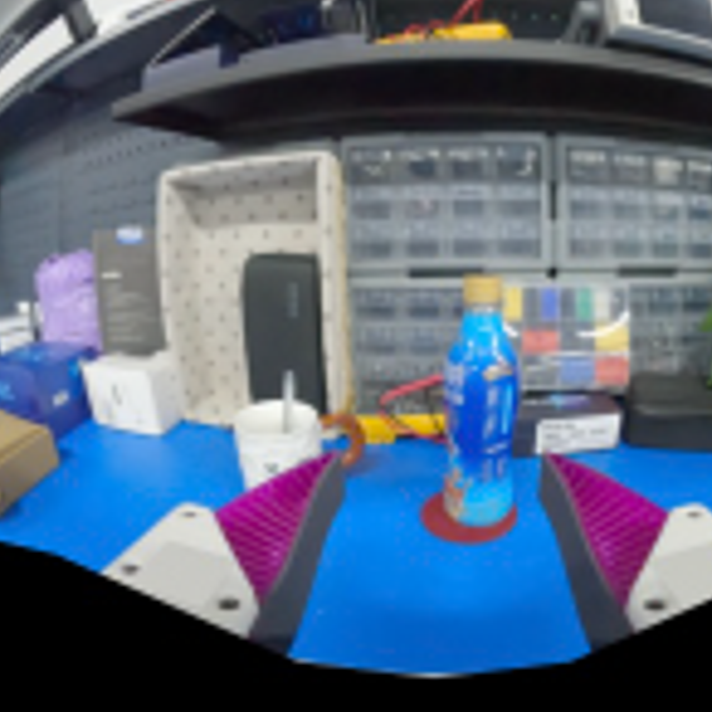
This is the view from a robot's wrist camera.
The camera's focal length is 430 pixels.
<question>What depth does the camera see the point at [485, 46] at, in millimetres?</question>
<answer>The point at [485, 46] has a depth from the camera of 326 millimetres.</answer>
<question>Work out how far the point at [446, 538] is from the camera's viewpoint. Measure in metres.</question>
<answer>The camera is separated from the point at [446, 538] by 0.340 metres.</answer>
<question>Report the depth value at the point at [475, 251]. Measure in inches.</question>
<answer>The depth of the point at [475, 251] is 20.4 inches.</answer>
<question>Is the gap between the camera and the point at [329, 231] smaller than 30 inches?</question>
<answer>Yes.</answer>
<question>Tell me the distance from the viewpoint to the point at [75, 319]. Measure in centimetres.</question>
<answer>From the viewpoint of this photo, the point at [75, 319] is 61.7 centimetres away.</answer>
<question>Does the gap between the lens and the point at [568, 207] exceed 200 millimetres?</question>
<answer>Yes.</answer>
